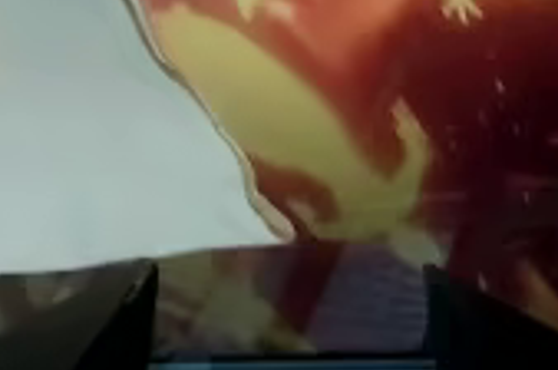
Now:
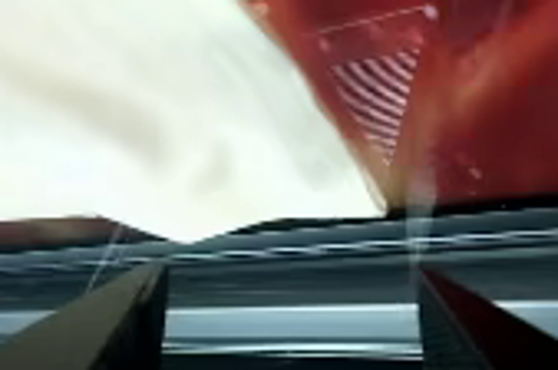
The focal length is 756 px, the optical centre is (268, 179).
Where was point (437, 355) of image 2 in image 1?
on the gripper
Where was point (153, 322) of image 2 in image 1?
on the gripper
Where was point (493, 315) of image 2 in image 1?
on the gripper
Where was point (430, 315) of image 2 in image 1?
on the gripper
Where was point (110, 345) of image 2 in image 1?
on the gripper
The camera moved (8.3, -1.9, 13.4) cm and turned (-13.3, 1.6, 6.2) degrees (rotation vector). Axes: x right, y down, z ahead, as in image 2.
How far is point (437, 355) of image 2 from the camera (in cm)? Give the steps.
In image 1: it moves with the camera, so can't triangulate
Depth by eye: about 14.7 cm
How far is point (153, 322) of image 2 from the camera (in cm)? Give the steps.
In image 1: it moves with the camera, so can't triangulate
Depth by eye: about 15.4 cm
